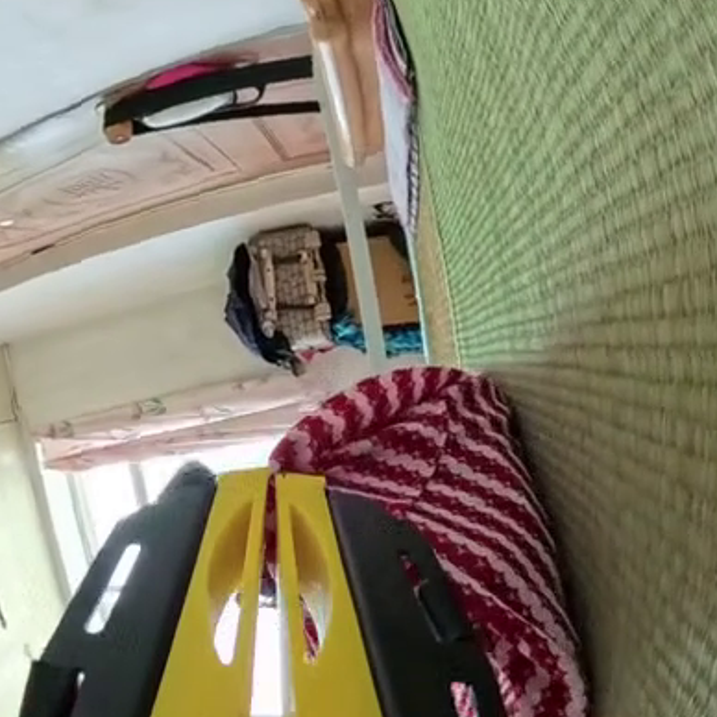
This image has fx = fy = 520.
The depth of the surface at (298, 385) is 2.7 meters.
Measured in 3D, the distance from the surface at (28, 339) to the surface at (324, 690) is 3.5 meters.
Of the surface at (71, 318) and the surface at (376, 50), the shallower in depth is the surface at (376, 50).
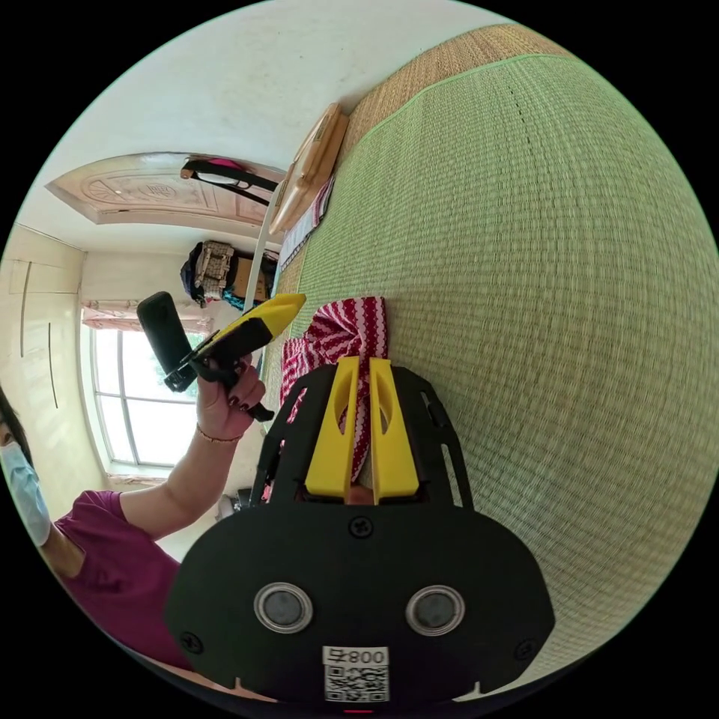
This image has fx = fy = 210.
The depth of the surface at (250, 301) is 0.7 meters.
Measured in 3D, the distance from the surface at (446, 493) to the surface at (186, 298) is 2.7 meters.
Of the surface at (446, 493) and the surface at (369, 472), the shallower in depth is the surface at (446, 493).
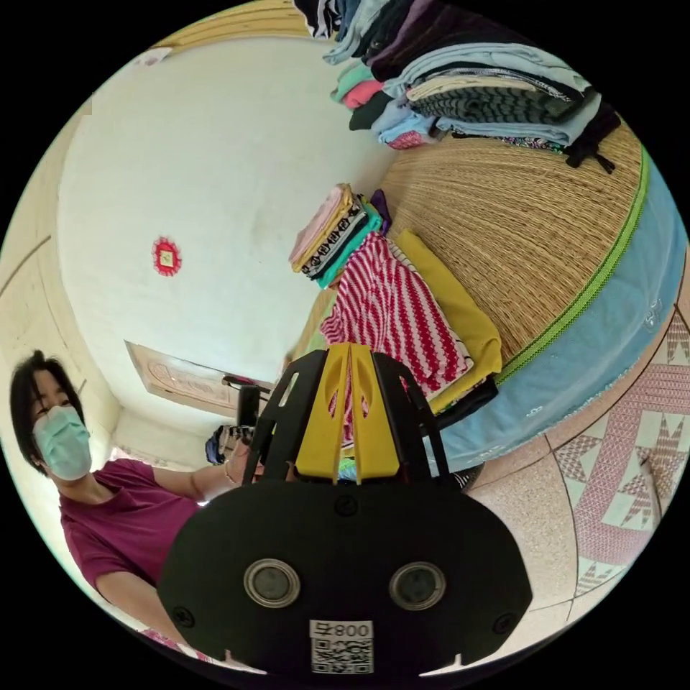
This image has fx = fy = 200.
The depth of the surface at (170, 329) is 1.4 meters.
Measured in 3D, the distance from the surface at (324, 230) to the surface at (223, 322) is 1.2 meters.
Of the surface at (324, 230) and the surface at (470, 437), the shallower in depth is the surface at (470, 437).
